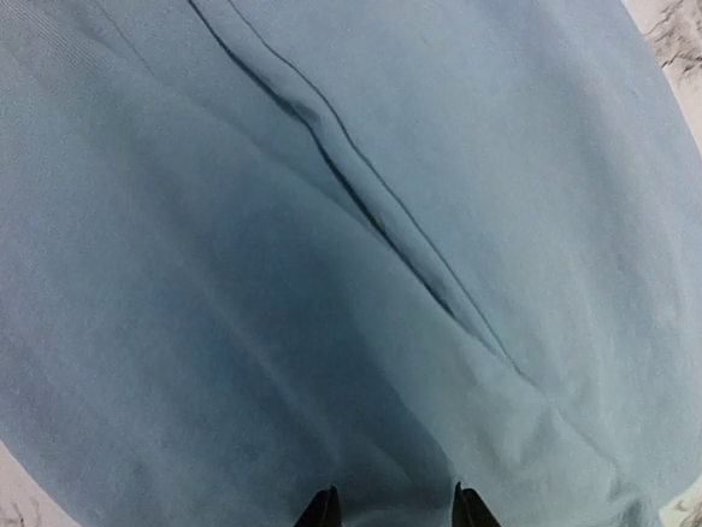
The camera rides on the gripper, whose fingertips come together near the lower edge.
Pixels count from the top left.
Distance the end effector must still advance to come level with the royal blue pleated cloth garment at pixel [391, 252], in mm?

26

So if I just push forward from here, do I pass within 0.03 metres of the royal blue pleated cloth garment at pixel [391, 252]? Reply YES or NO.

NO

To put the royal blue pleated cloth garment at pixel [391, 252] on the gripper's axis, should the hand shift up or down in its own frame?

up

